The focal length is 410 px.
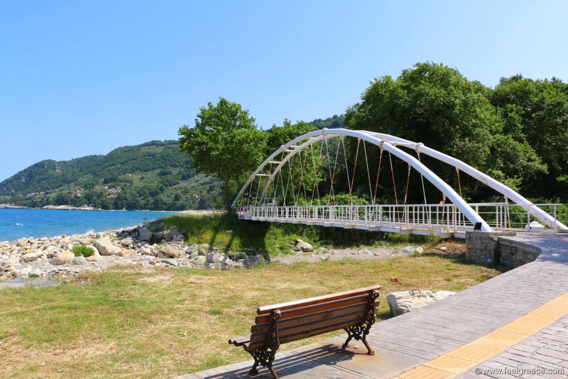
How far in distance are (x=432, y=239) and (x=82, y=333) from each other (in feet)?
58.0

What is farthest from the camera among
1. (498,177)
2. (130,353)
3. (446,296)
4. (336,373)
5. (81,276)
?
(498,177)

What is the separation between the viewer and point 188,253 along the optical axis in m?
22.5

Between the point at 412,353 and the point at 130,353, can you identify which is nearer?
the point at 412,353

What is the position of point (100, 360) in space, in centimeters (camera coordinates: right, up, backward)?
(-230, -215, -512)

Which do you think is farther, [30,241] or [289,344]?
[30,241]

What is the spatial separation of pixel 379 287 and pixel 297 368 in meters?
1.30

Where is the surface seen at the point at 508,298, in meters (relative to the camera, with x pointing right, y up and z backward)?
(3.35, -1.62, -6.08)

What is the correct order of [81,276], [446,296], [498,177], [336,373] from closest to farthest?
[336,373] < [446,296] < [81,276] < [498,177]

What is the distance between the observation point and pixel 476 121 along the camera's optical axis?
2695 centimetres

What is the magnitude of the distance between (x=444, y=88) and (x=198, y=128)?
17.9 metres

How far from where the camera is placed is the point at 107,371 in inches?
188

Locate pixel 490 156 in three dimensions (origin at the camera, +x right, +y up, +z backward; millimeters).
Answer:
(13418, 2167, -26609)

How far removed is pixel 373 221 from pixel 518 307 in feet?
33.6

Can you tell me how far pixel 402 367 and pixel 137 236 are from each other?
2467 centimetres

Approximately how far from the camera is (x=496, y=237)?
454 inches

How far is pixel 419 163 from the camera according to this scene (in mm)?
15055

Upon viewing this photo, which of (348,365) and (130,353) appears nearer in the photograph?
(348,365)

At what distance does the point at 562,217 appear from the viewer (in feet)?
63.6

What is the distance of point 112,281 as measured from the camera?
10.7 meters

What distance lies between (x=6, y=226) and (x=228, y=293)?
60992 mm

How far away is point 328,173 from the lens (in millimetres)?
39844

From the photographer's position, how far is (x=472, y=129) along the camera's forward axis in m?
26.7
